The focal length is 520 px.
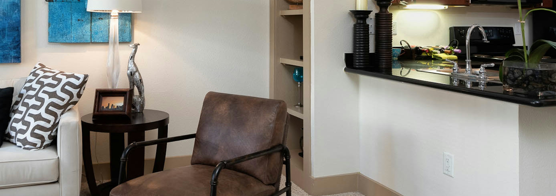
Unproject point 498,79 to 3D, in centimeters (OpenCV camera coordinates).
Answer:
(111, -10, 281)

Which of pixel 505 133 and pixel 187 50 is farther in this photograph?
pixel 187 50

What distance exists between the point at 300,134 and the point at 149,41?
4.47 ft

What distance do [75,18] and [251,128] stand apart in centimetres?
164

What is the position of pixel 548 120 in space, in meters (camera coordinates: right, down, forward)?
(1.10, 0.09, 2.31)

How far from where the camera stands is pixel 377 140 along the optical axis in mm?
3278

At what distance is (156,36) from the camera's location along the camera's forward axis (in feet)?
11.7

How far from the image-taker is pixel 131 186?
2.09 metres

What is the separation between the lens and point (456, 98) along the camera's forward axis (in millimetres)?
2639

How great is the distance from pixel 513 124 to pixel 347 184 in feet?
4.34

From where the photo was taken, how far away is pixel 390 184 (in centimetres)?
316

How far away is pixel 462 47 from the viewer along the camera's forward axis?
4472 millimetres

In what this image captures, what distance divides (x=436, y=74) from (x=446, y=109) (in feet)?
0.82

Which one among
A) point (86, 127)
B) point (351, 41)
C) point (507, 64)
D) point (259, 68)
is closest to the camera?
point (507, 64)

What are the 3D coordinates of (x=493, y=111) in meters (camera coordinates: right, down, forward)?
(0.93, 0.05, 2.42)

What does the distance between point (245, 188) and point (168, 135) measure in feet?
5.08

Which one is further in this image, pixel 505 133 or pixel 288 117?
pixel 288 117

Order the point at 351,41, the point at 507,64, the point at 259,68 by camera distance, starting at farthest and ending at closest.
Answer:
1. the point at 259,68
2. the point at 351,41
3. the point at 507,64

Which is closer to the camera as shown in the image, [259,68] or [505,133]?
[505,133]

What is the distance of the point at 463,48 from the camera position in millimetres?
4478

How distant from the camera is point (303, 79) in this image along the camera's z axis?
138 inches

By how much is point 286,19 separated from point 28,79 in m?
1.87

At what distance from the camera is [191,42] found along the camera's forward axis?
12.0 ft
